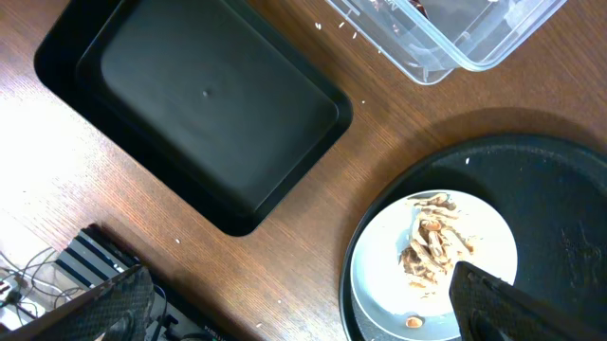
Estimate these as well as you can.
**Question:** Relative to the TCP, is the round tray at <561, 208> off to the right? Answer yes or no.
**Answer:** Yes.

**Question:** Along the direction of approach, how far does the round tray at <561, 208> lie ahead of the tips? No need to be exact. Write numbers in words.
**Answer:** Twenty-two centimetres.

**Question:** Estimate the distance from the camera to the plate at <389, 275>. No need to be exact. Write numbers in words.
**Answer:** Thirty-six centimetres.

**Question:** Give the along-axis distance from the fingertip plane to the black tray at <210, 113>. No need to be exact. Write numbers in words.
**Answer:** Twenty-six centimetres.

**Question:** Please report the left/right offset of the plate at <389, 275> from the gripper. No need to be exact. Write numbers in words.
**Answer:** Right ten centimetres.

